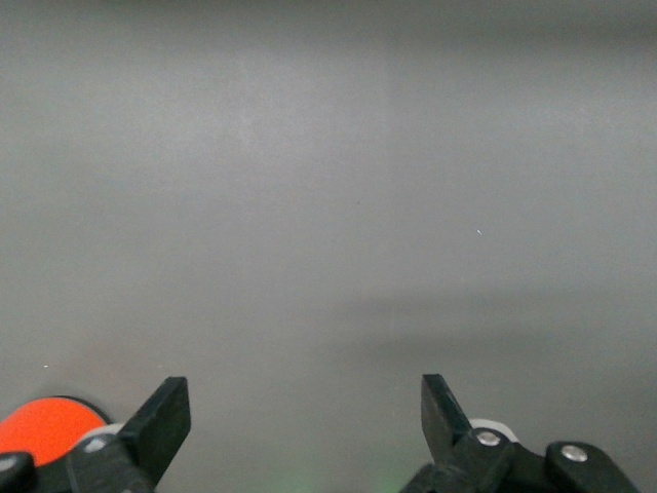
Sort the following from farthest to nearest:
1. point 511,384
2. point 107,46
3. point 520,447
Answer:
point 511,384, point 107,46, point 520,447

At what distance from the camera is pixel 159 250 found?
0.608 metres

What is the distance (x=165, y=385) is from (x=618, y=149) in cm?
69.8

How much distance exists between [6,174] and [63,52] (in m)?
0.198

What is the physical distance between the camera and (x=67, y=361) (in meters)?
0.630

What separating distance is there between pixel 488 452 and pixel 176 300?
59.2cm

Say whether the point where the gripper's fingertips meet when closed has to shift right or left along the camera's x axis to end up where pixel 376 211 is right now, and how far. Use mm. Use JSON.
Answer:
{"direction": "right", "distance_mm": 78}

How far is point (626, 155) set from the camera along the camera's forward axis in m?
0.597

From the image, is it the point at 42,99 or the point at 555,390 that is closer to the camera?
the point at 42,99

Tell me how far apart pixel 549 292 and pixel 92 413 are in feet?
2.446

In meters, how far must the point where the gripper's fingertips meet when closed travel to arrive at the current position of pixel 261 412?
0.533

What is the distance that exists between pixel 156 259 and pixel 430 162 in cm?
44.2

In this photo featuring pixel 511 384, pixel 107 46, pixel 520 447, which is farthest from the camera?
pixel 511 384

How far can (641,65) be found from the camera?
578mm

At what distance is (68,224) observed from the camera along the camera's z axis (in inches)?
23.66

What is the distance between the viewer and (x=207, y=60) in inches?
22.48

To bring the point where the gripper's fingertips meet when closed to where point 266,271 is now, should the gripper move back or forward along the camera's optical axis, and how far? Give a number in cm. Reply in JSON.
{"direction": "forward", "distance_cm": 45.0}

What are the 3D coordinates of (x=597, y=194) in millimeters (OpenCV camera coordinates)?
(408, -86, 605)

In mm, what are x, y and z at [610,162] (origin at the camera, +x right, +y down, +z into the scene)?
(423, -134, 598)

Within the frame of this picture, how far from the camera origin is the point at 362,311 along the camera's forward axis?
2.050ft

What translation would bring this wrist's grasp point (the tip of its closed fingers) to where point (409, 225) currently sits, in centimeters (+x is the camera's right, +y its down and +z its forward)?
(12.8, -10.1, 44.3)

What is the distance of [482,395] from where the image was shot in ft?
2.122

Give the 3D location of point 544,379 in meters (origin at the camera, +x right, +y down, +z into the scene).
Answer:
(0.347, 0.210, 0.644)

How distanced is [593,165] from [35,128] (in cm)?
83.7

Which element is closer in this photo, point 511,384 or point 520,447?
point 520,447

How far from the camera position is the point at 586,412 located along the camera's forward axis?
652mm

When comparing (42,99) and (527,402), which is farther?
(527,402)
